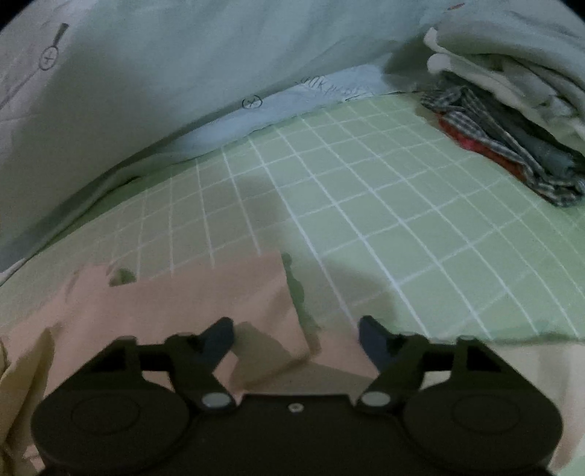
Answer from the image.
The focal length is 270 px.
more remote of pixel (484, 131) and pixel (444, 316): Pixel (484, 131).
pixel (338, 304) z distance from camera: 169 mm.
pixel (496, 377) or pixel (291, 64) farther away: Pixel (291, 64).
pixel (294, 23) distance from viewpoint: 233 mm.
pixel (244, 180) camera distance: 267 mm.
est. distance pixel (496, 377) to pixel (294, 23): 357 mm.
